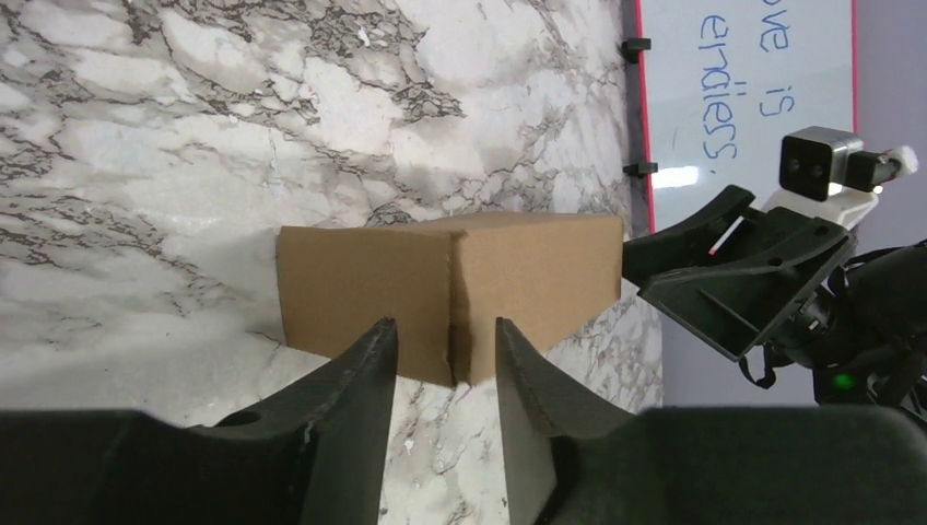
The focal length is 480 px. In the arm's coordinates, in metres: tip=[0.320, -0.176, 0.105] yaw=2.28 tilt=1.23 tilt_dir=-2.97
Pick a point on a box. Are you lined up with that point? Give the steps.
Box: pixel (452, 272)
Going straight down, the gripper lands at: (432, 327)
Gap right in the picture ≈ -0.001 m
Gap up in the picture ≈ 0.018 m
Picture right, in the arm's axes = (cos(yaw), sin(yaw)) = (cos(2.28), sin(2.28)) = (-0.651, 0.759)
Picture up, in the arm's axes = (-sin(yaw), cos(yaw)) = (-0.759, -0.651)
Move = gap right × picture right + gap up × picture up = -0.001 × (-0.651, 0.759) + 0.018 × (-0.759, -0.651) = (-0.013, -0.012) m
Goal = tip + move = (0.320, -0.176) + (-0.013, -0.012) = (0.307, -0.188) m
Length of the move = √((-0.013)² + (-0.012)²) = 0.018 m
Lined up (within 0.02 m)? 0.018 < 0.02, so yes
